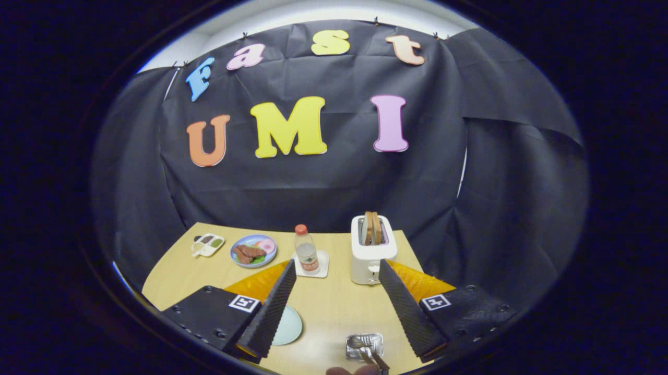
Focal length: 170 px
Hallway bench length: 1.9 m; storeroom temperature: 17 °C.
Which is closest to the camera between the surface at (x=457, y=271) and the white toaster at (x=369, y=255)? white toaster at (x=369, y=255)
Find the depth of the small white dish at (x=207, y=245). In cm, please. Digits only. 53.5
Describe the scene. A two-jawed gripper reaches toward a light table set with a toaster holding bread, a bottle with a red cap, a plate of food and a small divided dish. Black fabric hangs behind the table, with colourful letters spelling "Fast UMI" on it.
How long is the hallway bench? 1.9 m
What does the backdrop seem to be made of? It seems to be made of black fabric.
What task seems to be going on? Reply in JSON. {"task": "preparing or serving a breakfast"}
